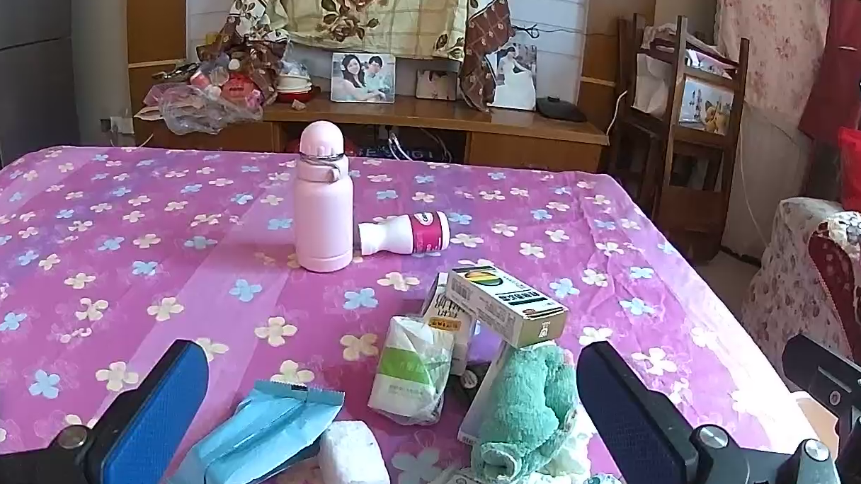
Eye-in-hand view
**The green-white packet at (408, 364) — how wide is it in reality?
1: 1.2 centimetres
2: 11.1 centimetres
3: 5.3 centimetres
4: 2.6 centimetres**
3: 5.3 centimetres

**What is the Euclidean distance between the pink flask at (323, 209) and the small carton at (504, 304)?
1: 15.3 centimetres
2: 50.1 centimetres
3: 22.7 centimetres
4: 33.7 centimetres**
3: 22.7 centimetres

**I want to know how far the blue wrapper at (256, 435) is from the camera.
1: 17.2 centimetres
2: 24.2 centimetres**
2: 24.2 centimetres

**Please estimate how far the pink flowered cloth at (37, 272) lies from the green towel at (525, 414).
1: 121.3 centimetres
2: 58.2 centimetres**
2: 58.2 centimetres

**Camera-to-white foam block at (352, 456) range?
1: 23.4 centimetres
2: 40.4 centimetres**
1: 23.4 centimetres

